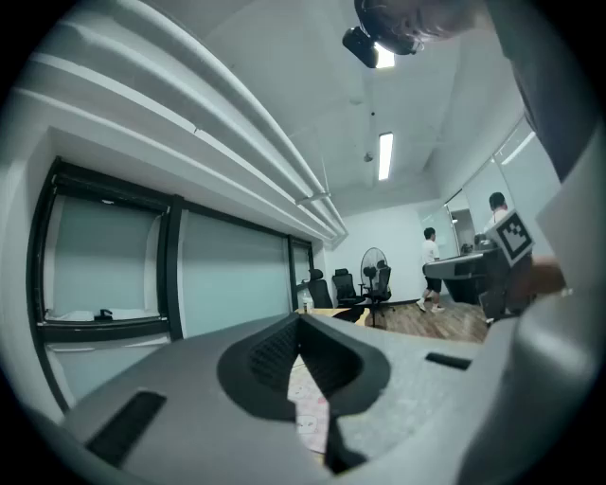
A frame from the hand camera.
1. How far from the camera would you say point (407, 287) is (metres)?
2.968
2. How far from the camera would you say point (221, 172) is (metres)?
0.951
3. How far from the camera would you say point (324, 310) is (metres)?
1.417
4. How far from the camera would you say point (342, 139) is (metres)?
2.153
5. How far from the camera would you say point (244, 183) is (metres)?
1.159
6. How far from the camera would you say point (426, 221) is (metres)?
3.001
